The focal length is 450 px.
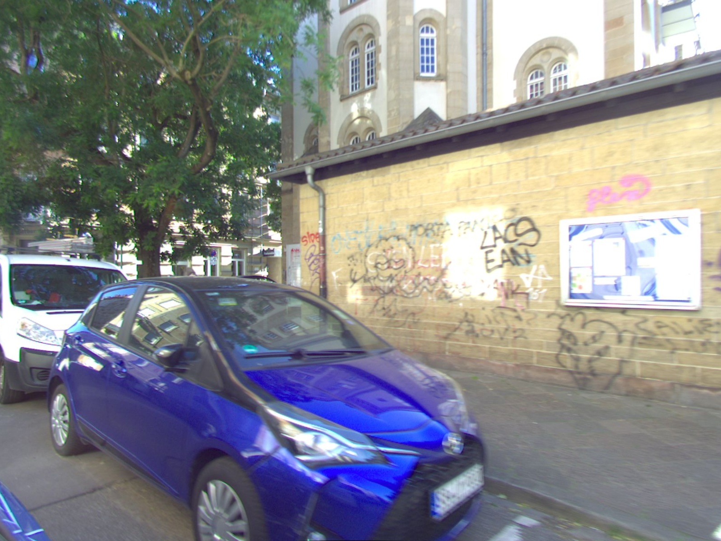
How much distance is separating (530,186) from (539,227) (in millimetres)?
532

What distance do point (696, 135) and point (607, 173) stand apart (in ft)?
2.88

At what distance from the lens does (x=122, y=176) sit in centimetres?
1092

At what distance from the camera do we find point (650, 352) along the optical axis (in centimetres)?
502

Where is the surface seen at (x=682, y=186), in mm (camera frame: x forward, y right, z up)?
(4817, 3424, 866)

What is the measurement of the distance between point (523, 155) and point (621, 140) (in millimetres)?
1112

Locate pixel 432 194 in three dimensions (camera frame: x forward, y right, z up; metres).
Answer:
(6.82, 1.09, 1.12)

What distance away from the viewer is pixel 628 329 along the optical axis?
509cm

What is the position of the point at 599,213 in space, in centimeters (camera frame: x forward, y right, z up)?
(531, 281, 66)

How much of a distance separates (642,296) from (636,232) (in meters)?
0.71

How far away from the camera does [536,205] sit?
5776 mm

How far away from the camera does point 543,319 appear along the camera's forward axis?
5726 millimetres

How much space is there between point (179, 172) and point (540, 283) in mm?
8422

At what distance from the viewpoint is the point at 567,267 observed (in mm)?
5467

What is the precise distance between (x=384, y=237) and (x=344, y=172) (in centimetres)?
151

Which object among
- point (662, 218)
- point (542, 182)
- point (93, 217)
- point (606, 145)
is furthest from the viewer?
point (93, 217)

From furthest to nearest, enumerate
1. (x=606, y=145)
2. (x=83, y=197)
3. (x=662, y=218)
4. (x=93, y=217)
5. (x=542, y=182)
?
(x=93, y=217), (x=83, y=197), (x=542, y=182), (x=606, y=145), (x=662, y=218)

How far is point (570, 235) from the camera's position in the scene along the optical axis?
215 inches

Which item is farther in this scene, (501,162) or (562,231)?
(501,162)

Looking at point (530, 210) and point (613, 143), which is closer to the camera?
point (613, 143)

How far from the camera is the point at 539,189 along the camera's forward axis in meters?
5.79

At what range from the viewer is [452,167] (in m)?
6.58
